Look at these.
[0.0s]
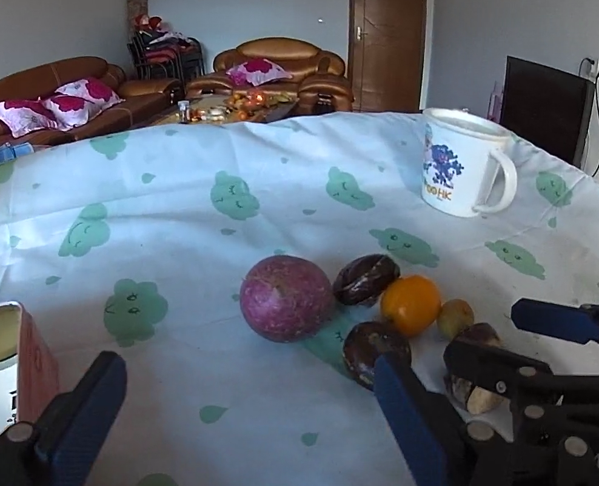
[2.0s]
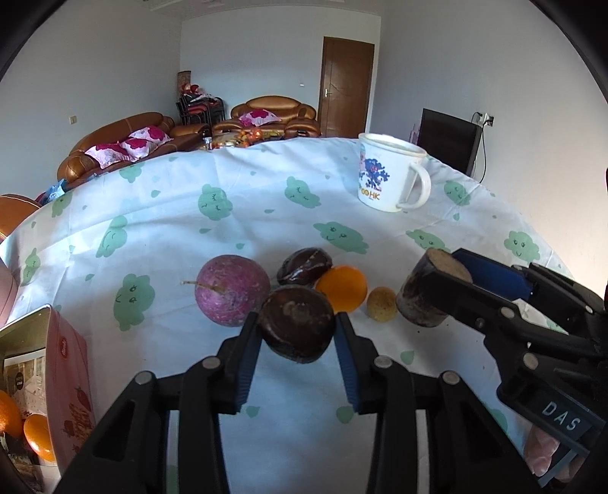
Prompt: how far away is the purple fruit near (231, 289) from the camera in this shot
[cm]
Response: 13.2 centimetres

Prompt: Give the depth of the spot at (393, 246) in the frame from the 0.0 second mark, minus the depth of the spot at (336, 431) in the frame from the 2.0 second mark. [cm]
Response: 19.8 centimetres

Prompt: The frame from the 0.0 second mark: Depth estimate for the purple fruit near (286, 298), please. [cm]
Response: 18.7 centimetres

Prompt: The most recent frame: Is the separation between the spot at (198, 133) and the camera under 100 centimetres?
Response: No

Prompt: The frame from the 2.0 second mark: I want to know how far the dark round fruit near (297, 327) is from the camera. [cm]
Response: 10.3 centimetres

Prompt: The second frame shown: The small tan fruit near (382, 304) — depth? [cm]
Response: 16.1 centimetres

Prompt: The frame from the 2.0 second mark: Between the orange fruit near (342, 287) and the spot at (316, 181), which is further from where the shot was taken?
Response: The spot at (316, 181)

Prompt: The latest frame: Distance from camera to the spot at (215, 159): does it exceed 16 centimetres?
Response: Yes

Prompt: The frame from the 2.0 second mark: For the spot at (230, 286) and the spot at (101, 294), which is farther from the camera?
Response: The spot at (101, 294)

